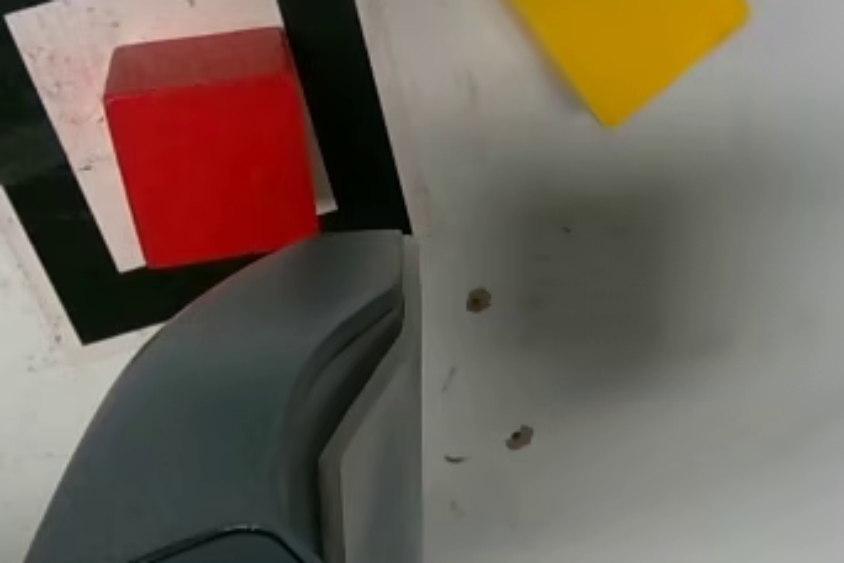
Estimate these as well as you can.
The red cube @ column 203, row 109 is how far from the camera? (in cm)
20.3 cm
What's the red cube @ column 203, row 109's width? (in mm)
40 mm
